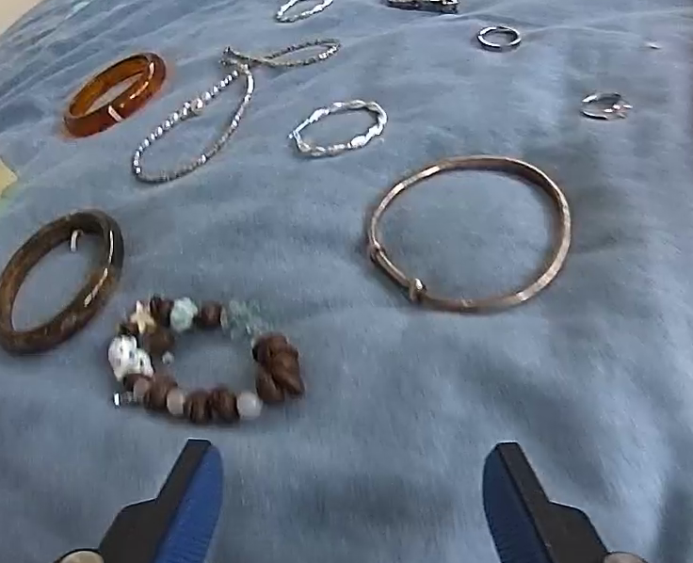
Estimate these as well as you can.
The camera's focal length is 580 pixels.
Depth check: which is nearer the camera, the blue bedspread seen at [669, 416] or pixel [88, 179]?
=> The blue bedspread seen at [669, 416].
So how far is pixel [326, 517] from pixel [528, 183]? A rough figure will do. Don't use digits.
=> One hundred twenty-nine millimetres.
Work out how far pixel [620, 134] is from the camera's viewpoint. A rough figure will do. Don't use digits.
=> One hundred ninety-five millimetres.
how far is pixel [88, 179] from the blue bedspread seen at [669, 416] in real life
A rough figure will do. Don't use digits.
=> Two hundred eighty-four millimetres.
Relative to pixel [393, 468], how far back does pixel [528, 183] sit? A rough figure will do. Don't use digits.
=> Fifty-one millimetres.
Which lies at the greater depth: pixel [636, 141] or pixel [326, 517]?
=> Pixel [636, 141].
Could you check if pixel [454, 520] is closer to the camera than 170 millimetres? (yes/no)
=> Yes.
